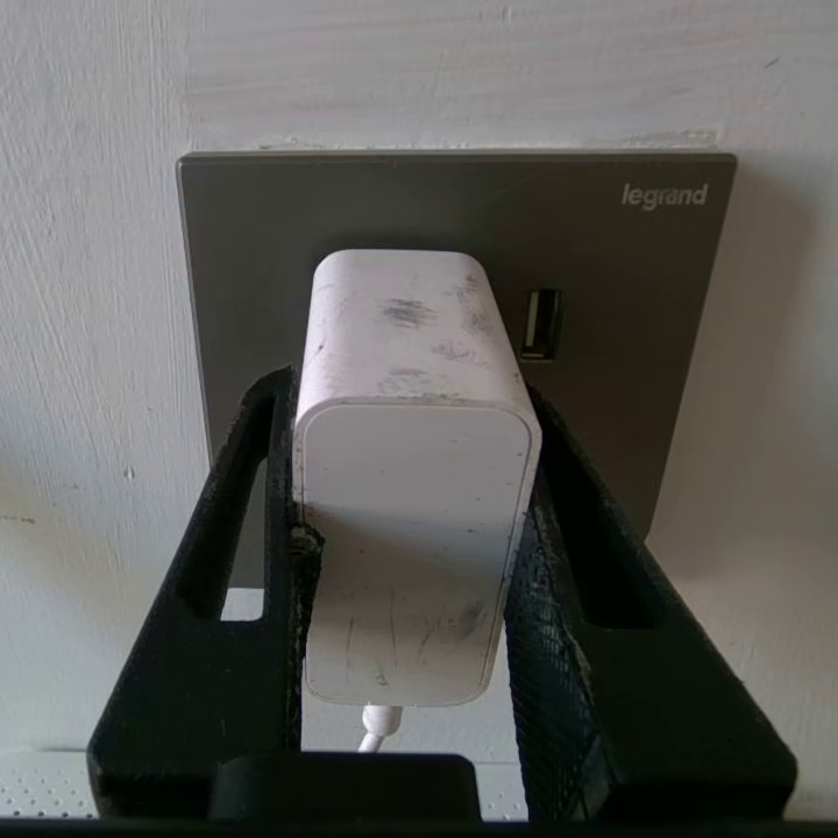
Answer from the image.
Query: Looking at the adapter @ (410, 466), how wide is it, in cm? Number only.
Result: 2.8
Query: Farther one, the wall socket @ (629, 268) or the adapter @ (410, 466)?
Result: wall socket
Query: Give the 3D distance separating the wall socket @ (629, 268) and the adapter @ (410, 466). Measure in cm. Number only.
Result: 5.3
